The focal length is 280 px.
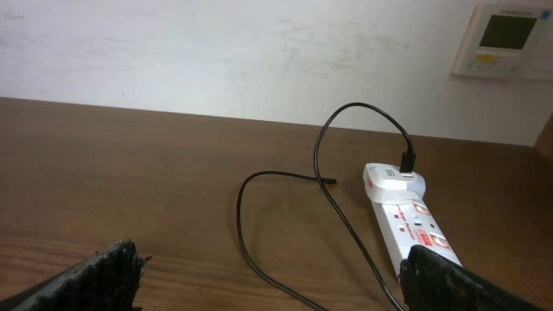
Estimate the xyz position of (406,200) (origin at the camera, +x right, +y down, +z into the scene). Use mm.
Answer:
(168, 59, 354)

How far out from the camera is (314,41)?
1.774 feet

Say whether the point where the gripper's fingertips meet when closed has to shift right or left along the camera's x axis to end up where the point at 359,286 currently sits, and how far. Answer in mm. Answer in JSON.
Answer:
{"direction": "right", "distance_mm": 86}

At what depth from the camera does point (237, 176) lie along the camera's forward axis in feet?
1.422

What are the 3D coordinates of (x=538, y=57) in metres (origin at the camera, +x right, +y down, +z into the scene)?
(0.500, -0.184, 0.526)

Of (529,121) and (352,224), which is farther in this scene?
(529,121)

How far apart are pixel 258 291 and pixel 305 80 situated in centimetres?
42.8

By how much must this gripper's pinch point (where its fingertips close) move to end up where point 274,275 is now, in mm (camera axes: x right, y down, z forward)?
(1, 88, 191)

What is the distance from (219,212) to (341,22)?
0.411 m

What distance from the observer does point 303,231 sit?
342mm

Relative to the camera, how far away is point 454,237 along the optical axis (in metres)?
0.351

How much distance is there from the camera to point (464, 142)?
0.606 metres

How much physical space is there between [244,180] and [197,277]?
6.00 inches

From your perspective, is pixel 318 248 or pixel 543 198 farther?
pixel 543 198

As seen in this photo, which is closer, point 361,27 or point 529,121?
point 361,27

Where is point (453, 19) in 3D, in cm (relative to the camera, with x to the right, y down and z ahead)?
(33.0, -24.9, 51.1)

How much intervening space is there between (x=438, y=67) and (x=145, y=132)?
23.15 inches

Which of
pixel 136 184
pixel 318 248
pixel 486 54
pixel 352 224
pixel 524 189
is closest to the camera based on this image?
pixel 318 248

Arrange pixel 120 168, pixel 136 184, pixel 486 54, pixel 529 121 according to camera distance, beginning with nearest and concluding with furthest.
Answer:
pixel 136 184 < pixel 120 168 < pixel 486 54 < pixel 529 121

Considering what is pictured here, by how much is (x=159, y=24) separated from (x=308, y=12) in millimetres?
286

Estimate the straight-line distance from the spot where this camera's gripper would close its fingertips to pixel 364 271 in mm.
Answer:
241

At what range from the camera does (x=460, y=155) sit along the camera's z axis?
21.82 inches

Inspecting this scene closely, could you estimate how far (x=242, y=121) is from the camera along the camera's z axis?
61.6cm

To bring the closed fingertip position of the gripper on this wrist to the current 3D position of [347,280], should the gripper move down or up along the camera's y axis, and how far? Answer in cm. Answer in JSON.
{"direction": "down", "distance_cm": 9.4}

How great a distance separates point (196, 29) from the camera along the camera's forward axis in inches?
21.27

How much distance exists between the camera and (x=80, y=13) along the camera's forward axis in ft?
1.754

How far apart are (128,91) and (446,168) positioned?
659mm
